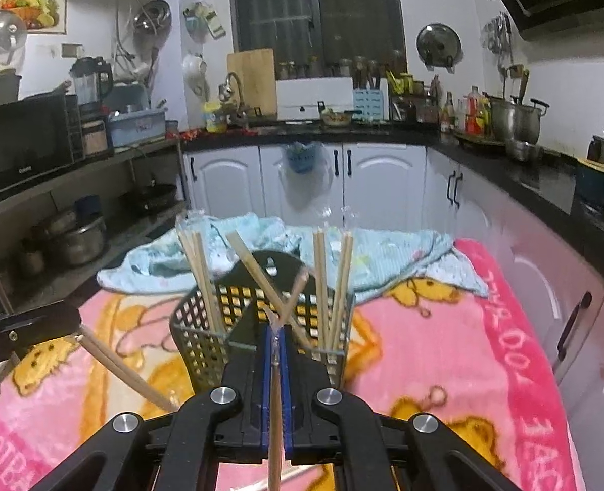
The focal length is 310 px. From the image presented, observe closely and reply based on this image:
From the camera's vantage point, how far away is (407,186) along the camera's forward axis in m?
1.43

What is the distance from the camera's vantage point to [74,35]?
948mm

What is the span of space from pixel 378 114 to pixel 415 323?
1646 mm

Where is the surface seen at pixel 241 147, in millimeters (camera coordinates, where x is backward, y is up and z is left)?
(-1472, 490, 292)

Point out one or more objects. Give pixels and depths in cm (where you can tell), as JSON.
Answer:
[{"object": "dark green mesh utensil basket", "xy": [208, 354]}, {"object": "pink cartoon blanket", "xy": [454, 381], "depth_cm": 31.7}]

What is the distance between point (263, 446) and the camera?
0.198 feet

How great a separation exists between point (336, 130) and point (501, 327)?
1.28m

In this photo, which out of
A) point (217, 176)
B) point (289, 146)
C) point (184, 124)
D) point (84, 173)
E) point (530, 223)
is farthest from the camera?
point (184, 124)

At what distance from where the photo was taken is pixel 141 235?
1.21 m

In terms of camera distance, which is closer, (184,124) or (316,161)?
(316,161)

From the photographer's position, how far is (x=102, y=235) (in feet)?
3.27

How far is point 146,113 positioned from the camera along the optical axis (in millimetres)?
1229

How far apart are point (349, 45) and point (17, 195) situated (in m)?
1.96

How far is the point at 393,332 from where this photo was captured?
0.41 m

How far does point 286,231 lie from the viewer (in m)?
0.61

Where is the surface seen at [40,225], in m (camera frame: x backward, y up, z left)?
(-0.857, 0.087, 0.971)

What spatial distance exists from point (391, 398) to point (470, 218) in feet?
2.43

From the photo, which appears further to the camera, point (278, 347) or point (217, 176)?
point (217, 176)
